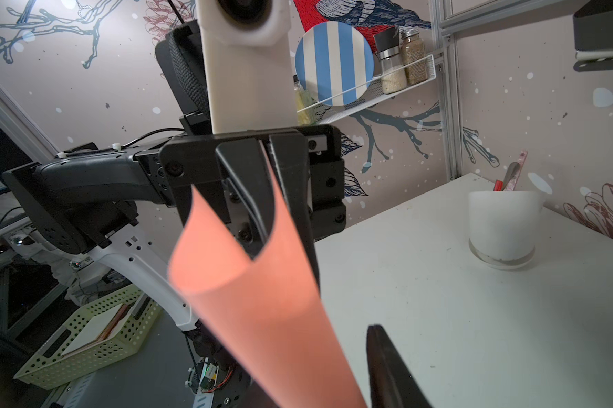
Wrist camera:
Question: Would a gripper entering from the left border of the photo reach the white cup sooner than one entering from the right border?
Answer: No

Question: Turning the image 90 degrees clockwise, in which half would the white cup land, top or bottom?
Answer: Bottom

